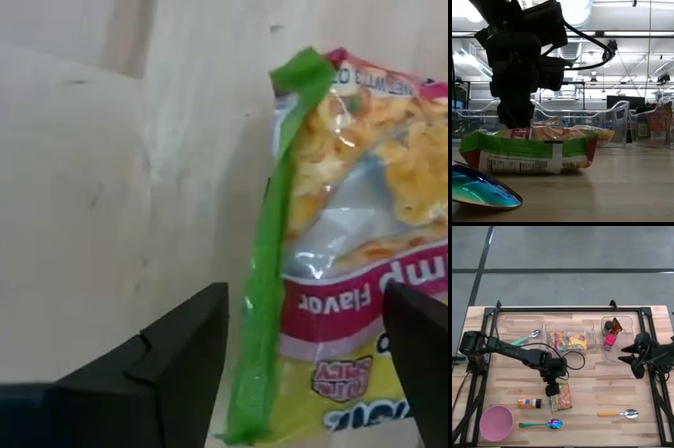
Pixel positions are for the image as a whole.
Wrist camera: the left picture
Is the packet seen at x=433, y=213 less than 90 millimetres away from the gripper tips or not?
Answer:
Yep
